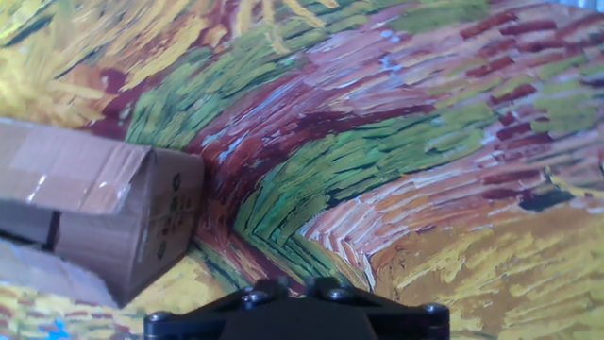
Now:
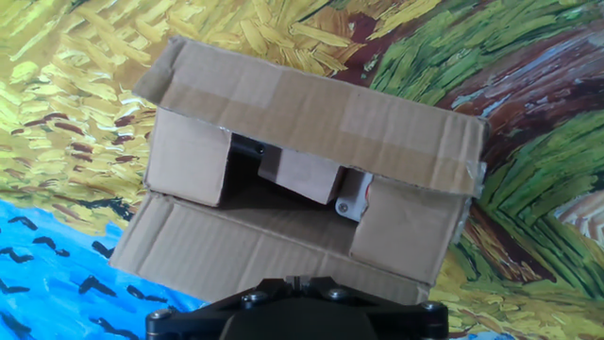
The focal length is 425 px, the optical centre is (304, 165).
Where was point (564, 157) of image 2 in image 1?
[300, 181]
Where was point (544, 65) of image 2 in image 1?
[272, 104]
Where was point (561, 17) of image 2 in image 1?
[279, 64]
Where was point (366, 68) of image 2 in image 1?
[122, 116]
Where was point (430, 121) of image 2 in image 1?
[98, 152]
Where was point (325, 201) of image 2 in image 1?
[44, 237]
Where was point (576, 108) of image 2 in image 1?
[303, 138]
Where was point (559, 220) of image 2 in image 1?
[305, 238]
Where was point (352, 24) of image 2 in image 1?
[105, 78]
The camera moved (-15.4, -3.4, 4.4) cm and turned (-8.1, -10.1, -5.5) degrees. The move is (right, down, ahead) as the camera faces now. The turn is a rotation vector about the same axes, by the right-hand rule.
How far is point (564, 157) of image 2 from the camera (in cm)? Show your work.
Match in image 1: (300, 181)
Lens distortion: small
With the camera's turn undone = (300, 181) rotated by (8.1, 10.1, 5.5) degrees = (377, 124)
Shift in x = 377 - 564 = -187 px
Pixels from centre = 377 - 304 = 73 px
Depth = (focal length * move right - pixels from centre * move ahead) / shift = (425 * (-15.4) - 73 * 4.4) / (-187) = (-6545 - 321.2) / (-187) = -6866.2 / (-187) = 36.7 cm
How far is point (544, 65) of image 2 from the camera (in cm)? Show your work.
Match in image 1: (272, 104)
Lens distortion: small
With the camera's turn undone = (272, 104) rotated by (8.1, 10.1, 5.5) degrees = (357, 41)
Shift in x = 357 - 544 = -187 px
Pixels from centre = 357 - 304 = 53 px
Depth = (focal length * move right - pixels from centre * move ahead) / shift = (425 * (-15.4) - 53 * 4.4) / (-187) = (-6545 - 233.2) / (-187) = -6778.2 / (-187) = 36.2 cm
